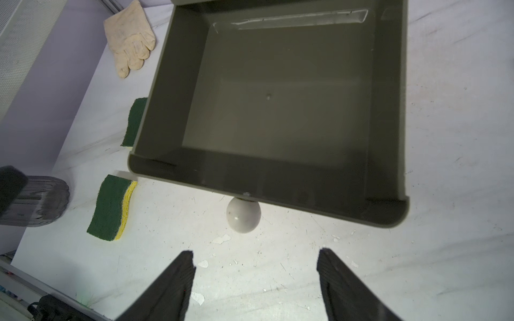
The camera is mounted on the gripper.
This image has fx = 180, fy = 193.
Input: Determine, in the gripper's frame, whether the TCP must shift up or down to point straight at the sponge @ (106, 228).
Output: down
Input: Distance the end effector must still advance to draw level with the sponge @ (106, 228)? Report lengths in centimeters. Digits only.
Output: 18.7
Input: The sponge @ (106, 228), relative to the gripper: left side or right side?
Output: left
